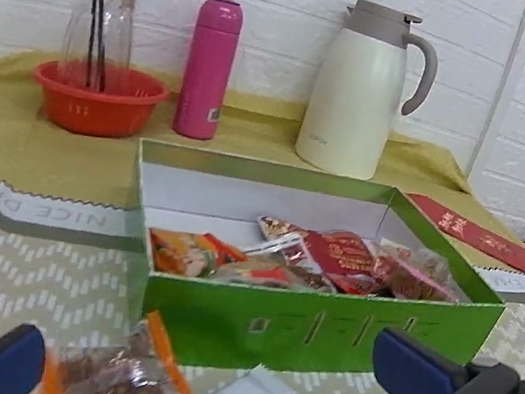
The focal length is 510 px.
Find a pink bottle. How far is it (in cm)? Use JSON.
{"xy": [219, 22], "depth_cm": 65.8}
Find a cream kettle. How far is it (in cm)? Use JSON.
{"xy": [360, 80], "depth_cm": 69.1}
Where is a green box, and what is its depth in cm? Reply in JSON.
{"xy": [189, 188], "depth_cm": 48.9}
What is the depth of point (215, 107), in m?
0.71
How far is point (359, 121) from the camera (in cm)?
71.0
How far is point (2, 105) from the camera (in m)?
0.64
